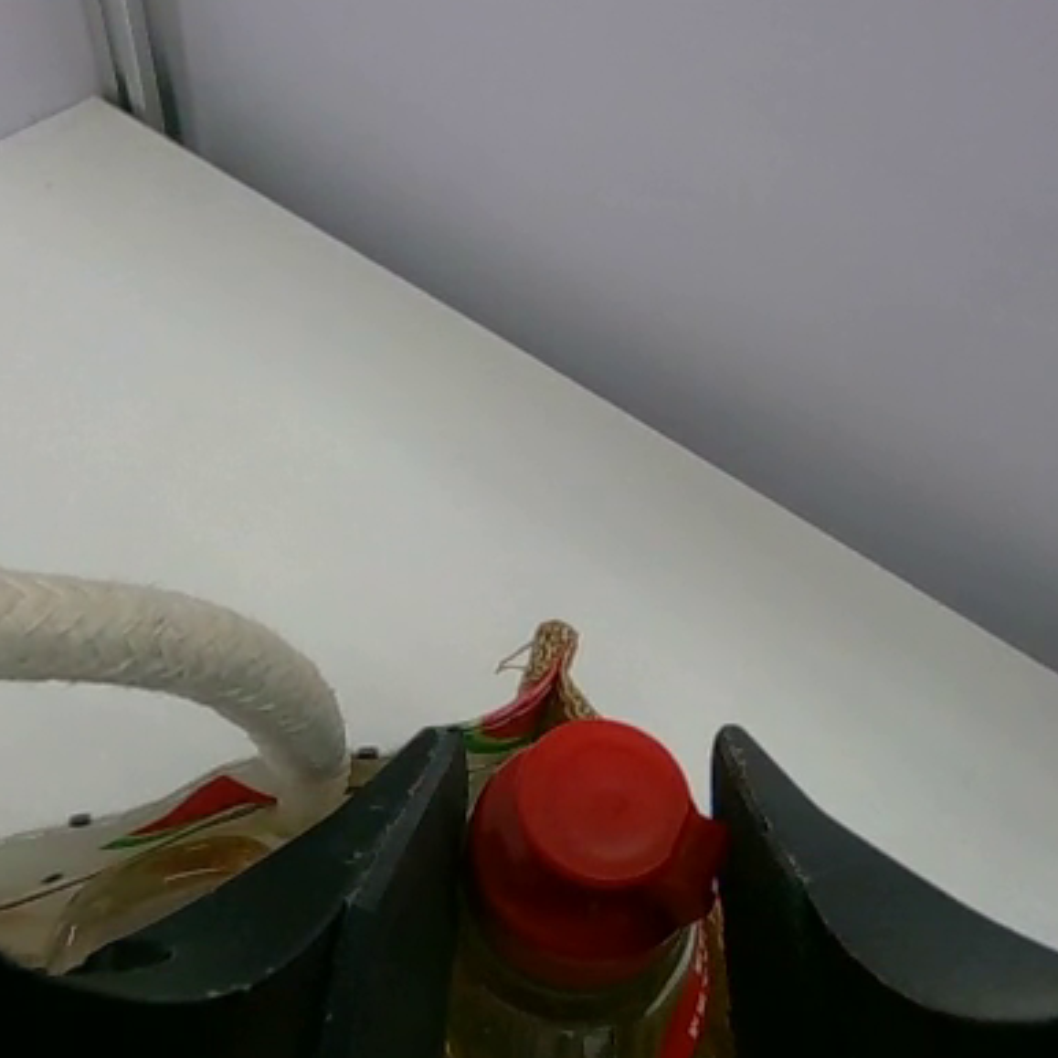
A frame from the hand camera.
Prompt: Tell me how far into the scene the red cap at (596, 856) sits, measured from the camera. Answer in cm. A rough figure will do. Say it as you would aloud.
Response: twelve centimetres

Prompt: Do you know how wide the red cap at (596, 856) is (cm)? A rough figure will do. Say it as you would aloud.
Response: three centimetres

